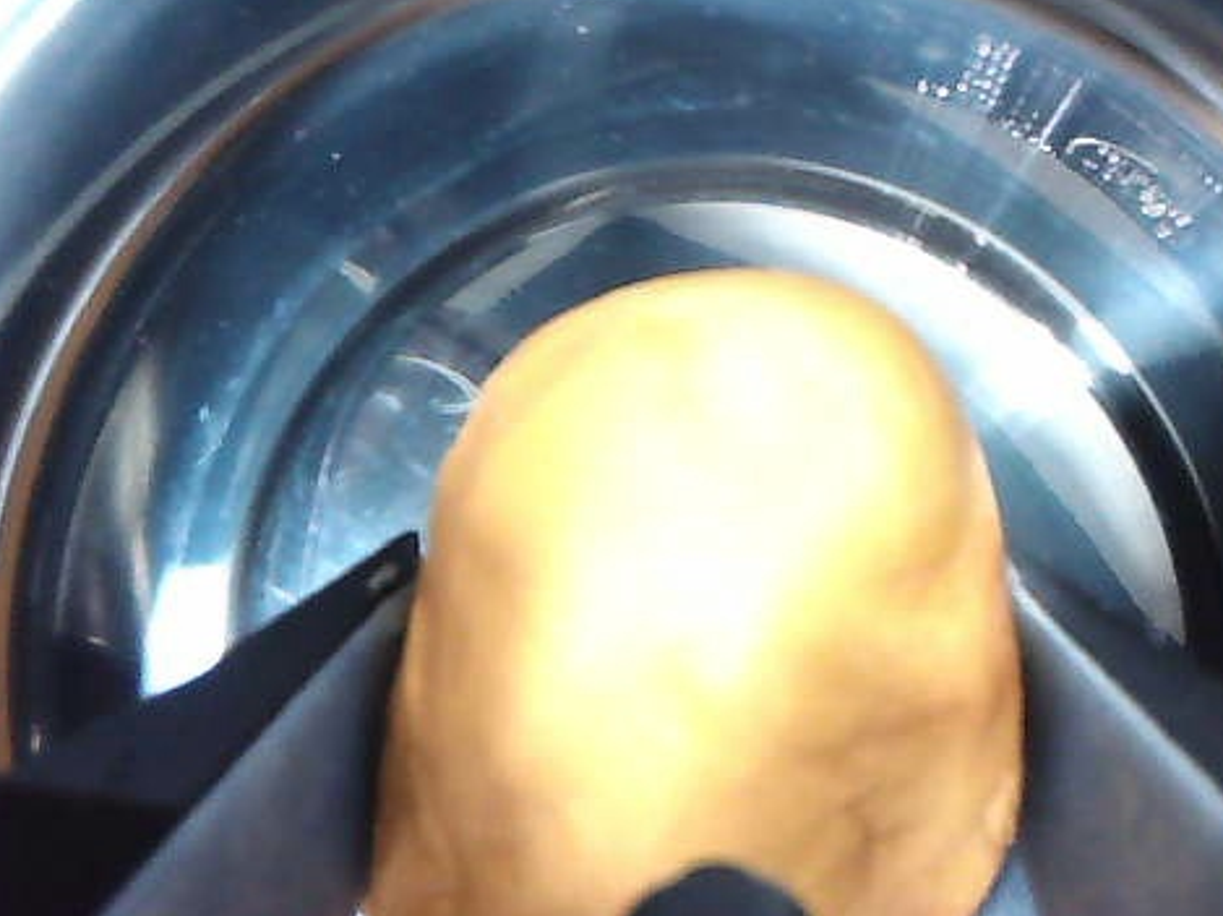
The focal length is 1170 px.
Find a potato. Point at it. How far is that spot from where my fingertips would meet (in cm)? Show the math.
Where the fingertips would meet: pixel (697, 562), depth: about 13.4 cm
Potato: pixel (705, 598), depth: about 8.5 cm
Ahead = object depth - fingertip depth = 8.5 - 13.4 = -4.9 cm
Right of the fingertips: about 0.1 cm
Down from the fingertips: about -0.7 cm
Total distance = sqrt(ahead^2 + right^2 + down^2) = sqrt((-4.9)^2 + 0.1^2 + (-0.7)^2) = 5.0 cm
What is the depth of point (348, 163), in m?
0.148
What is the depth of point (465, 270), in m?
0.169
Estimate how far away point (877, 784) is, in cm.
9.0
